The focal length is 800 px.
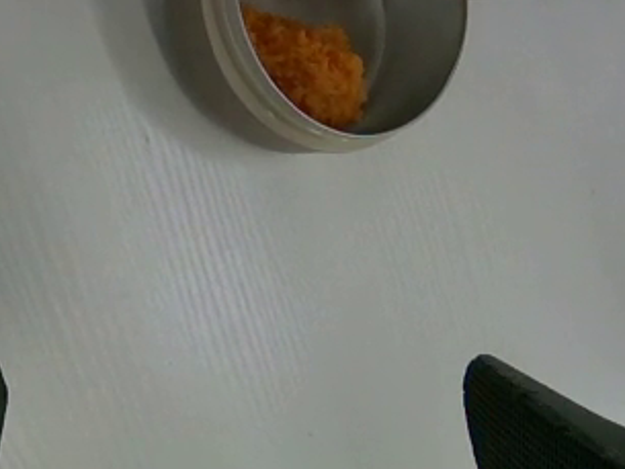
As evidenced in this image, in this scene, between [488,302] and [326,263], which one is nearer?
[326,263]

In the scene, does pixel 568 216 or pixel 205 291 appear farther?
pixel 568 216

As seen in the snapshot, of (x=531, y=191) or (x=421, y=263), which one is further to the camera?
(x=531, y=191)

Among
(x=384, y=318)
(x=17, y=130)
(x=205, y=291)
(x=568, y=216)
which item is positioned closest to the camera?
(x=17, y=130)

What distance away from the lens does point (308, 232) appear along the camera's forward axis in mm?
360

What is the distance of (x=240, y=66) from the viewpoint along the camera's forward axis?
28.6 cm

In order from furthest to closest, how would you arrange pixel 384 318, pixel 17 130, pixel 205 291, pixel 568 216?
pixel 568 216 → pixel 384 318 → pixel 205 291 → pixel 17 130

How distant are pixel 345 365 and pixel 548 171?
163 mm

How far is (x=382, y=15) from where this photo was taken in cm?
36.9

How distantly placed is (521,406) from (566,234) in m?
0.354

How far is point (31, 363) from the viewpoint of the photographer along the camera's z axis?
289 mm

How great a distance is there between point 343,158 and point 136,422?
0.149 m

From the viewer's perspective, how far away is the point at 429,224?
40.0cm

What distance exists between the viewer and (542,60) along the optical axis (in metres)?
0.441

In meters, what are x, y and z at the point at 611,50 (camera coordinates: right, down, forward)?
(0.166, -0.103, 0.474)

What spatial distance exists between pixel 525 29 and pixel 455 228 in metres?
0.112

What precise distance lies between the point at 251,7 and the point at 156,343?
14.2 centimetres

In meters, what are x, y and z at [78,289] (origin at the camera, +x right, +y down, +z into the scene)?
(-0.090, 0.021, 0.299)

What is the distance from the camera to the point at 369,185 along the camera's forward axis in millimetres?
378

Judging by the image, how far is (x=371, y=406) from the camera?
1.257 ft

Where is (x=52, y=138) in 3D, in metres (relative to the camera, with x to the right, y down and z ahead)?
(-0.097, -0.036, 0.292)

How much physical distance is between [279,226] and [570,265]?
0.631 ft

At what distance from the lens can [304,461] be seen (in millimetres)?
362
